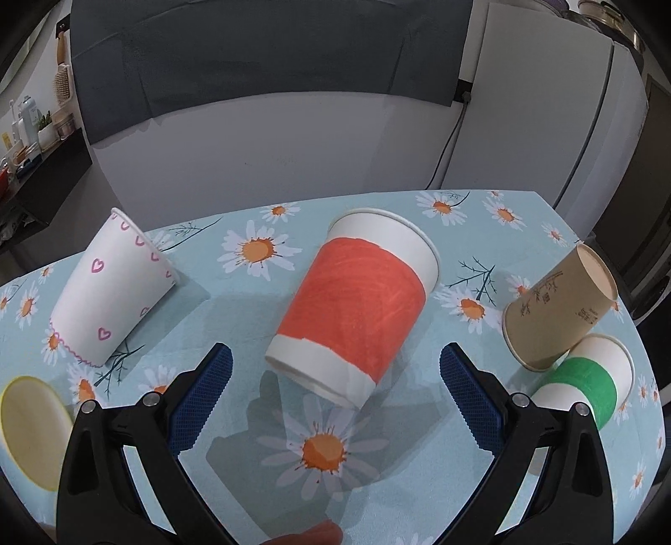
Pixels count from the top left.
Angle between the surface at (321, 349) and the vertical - 79 degrees
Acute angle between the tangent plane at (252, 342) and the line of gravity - 90 degrees
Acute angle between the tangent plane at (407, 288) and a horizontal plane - 38 degrees
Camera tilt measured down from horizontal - 50 degrees
